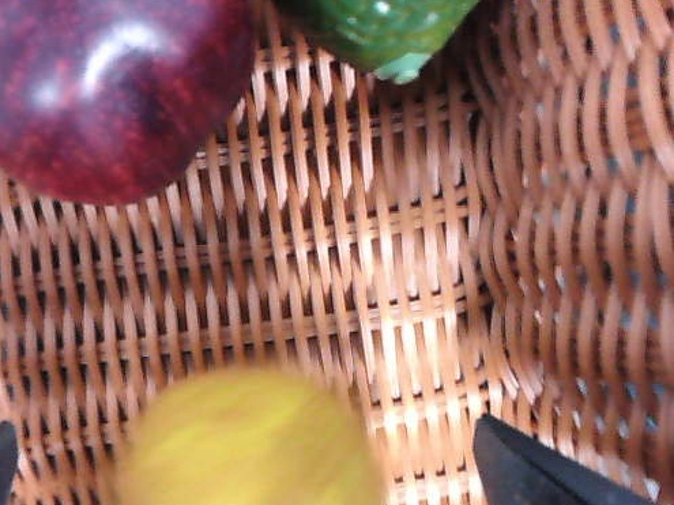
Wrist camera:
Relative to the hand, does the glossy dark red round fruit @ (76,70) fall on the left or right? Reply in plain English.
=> I'd say left.
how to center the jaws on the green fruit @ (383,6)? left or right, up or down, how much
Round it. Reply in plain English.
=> 2 centimeters to the right and 8 centimeters up, roughly.
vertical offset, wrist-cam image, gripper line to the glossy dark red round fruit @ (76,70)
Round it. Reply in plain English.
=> That's 7 centimeters up, gripper frame.
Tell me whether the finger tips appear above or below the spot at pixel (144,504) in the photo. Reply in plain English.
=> In the photo, the finger tips are above the spot at pixel (144,504).
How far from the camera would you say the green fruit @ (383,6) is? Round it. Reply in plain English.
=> Estimated at 11 centimeters.
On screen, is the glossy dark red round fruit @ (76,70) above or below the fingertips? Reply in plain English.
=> In the frame, the glossy dark red round fruit @ (76,70) is above the fingertips.
